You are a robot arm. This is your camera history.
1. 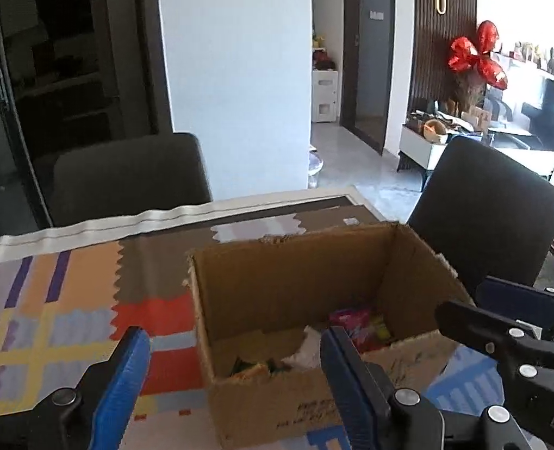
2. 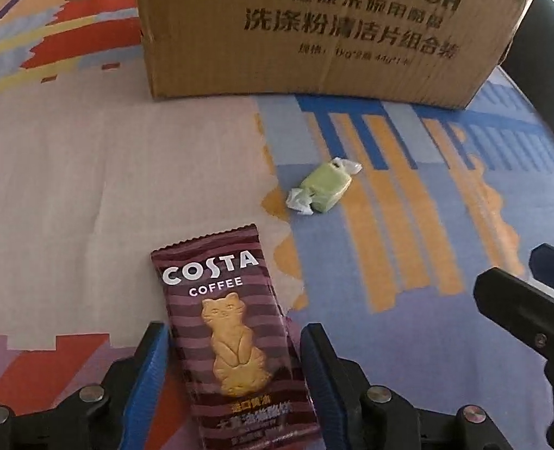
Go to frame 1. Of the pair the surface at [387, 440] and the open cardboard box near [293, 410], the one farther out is the open cardboard box near [293, 410].
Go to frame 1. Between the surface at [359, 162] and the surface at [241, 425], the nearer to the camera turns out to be the surface at [241, 425].
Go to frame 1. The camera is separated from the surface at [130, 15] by 1098 millimetres.
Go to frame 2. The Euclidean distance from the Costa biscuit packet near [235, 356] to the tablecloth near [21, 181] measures 149 millimetres.
